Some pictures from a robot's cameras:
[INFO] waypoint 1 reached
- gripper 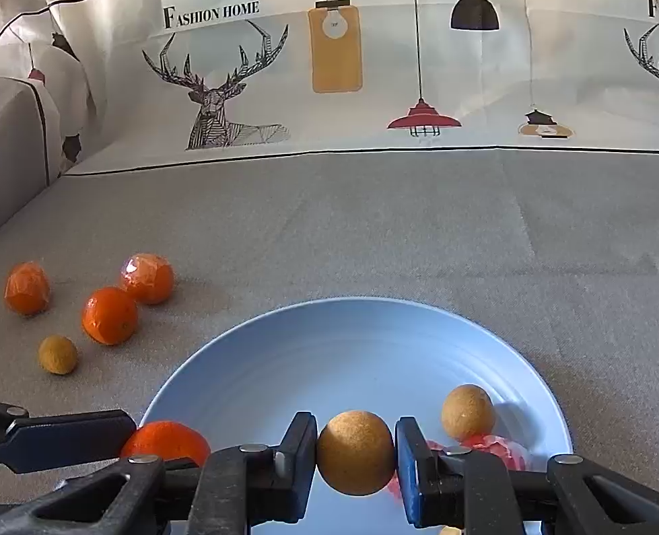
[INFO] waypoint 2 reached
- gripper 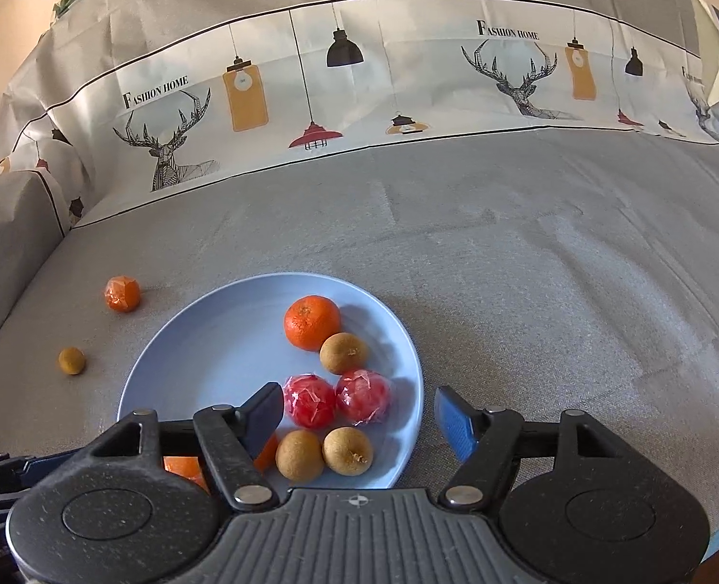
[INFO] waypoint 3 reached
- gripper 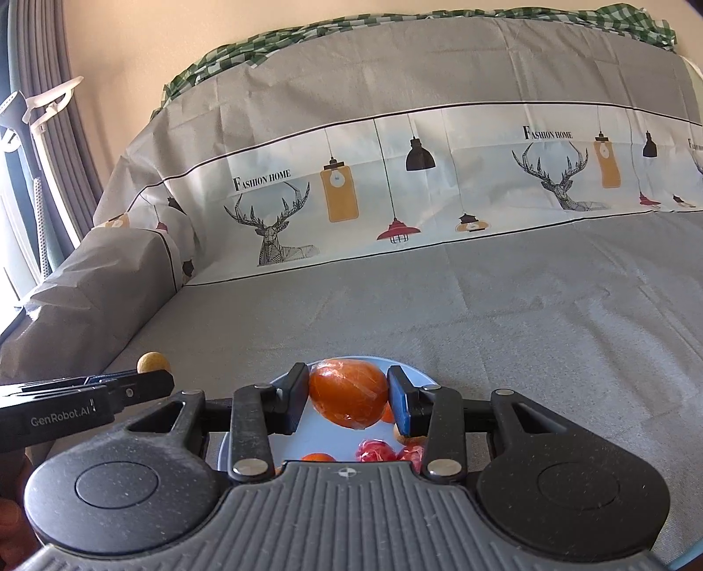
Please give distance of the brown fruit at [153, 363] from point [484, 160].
63.0 cm.
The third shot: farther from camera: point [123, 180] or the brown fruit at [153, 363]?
Point [123, 180].
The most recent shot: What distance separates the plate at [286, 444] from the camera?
26.7 cm.
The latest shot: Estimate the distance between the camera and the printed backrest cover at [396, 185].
60.6 cm.
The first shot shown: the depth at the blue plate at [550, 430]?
20.2 cm.
